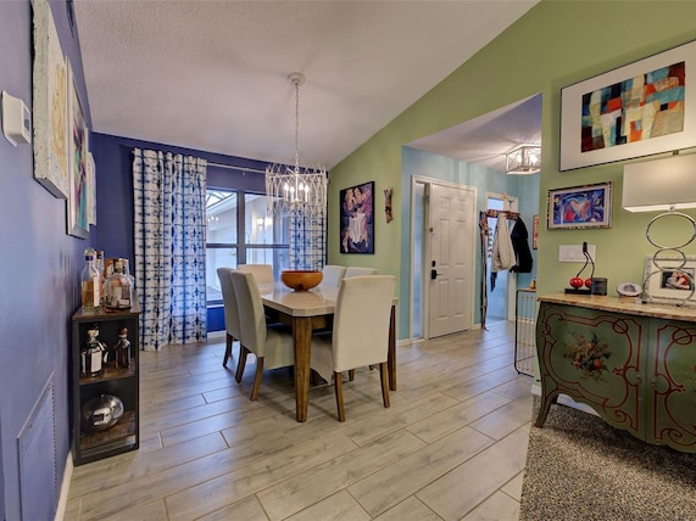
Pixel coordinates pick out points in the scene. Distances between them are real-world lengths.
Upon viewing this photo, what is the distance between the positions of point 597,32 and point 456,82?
112 centimetres

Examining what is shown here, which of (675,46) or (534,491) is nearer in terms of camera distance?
(534,491)

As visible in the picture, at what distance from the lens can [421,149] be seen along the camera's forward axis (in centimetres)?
395

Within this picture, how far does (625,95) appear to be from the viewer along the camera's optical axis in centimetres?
224

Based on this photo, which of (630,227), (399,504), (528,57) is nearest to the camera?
(399,504)

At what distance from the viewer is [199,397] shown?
247cm

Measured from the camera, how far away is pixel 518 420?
7.52 feet

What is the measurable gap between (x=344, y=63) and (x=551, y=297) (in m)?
2.46

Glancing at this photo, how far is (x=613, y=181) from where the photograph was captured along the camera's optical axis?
7.71ft

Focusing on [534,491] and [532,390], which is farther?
[532,390]

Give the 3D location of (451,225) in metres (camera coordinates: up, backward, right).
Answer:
(0.46, -4.38, 1.35)

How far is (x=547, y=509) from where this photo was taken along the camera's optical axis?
152cm

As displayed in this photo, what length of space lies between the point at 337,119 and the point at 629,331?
10.4ft

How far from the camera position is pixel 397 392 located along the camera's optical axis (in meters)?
2.67

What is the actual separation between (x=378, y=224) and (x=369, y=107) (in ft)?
4.40

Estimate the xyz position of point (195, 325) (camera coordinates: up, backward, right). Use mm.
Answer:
(-790, -3891, -1862)

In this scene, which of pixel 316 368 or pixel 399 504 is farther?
pixel 316 368

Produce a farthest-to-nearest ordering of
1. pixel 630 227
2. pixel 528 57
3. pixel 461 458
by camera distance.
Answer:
pixel 528 57 → pixel 630 227 → pixel 461 458

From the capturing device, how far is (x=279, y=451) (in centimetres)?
185

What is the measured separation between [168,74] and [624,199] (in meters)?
3.39

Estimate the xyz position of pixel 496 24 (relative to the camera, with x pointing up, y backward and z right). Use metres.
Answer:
(1.96, -2.78, 1.22)

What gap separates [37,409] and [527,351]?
152 inches

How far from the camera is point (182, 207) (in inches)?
148
